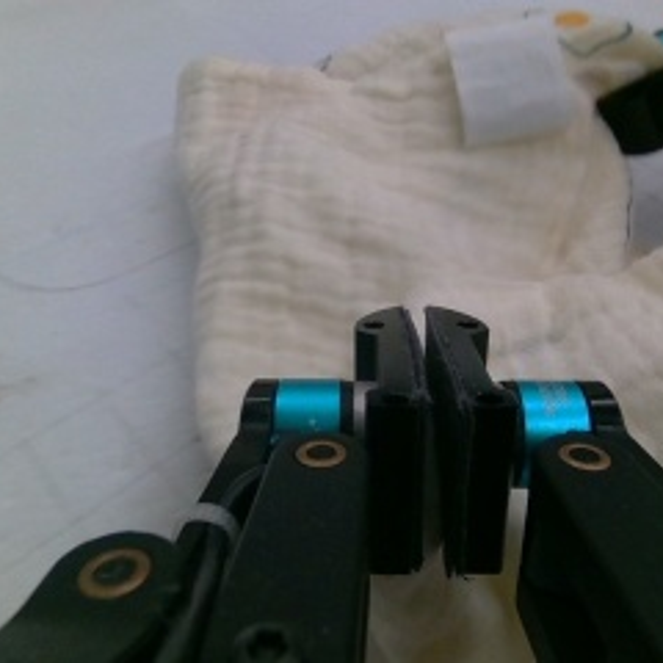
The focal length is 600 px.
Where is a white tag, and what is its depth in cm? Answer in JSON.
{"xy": [517, 89], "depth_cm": 17.4}
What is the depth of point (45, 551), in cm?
12.2
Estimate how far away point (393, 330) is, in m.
0.099
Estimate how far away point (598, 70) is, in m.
0.181
